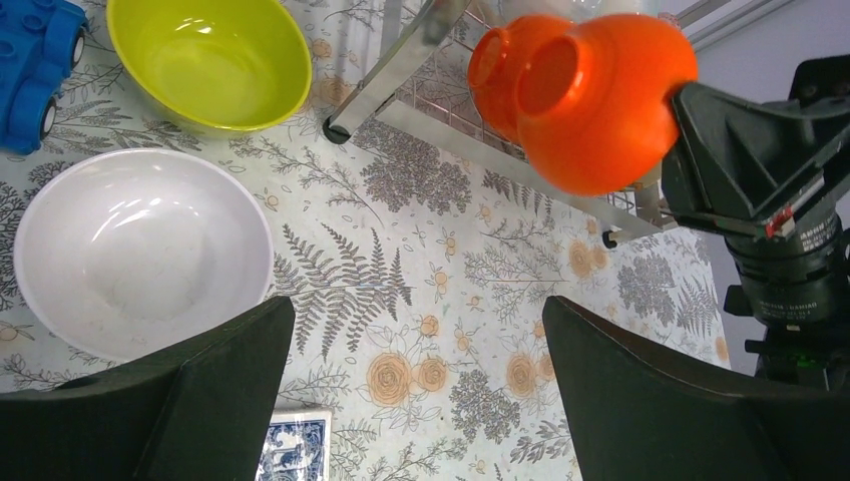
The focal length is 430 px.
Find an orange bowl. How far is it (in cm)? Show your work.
Pixel: (603, 75)
Edge pixels: (521, 76), (676, 125)
Size in pixels = sqrt((676 - 521)**2 + (125 - 76)**2) = 163 px
Real size ~ 9.0 cm
Depth = focal length * real size / size in pixels = 430 * 9.0 / 163 = 23.7 cm
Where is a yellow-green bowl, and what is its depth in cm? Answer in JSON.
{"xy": [214, 54], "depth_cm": 29.6}
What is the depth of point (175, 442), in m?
0.08
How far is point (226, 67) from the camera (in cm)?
30.0
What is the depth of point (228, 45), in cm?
30.0
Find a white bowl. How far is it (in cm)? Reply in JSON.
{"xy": [142, 239], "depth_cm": 24.7}
